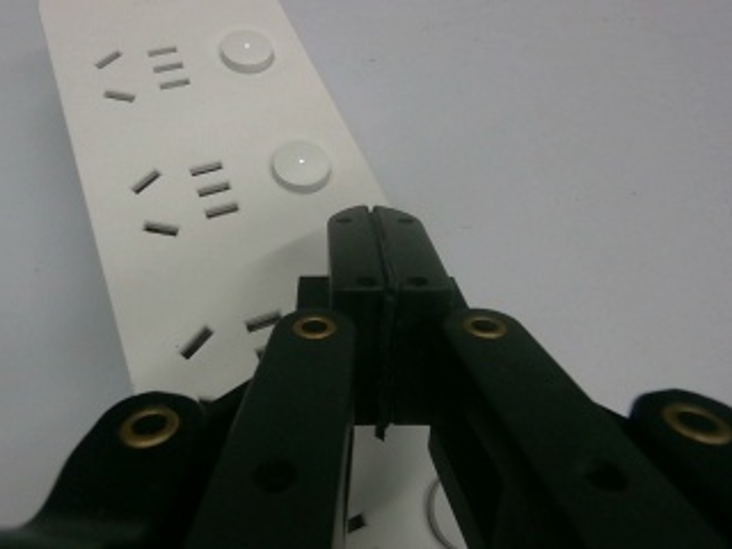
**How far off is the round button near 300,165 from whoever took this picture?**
It's about 121 millimetres away.

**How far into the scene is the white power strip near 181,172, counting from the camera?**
Around 117 millimetres.

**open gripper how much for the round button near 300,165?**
That'd be about 14 millimetres.

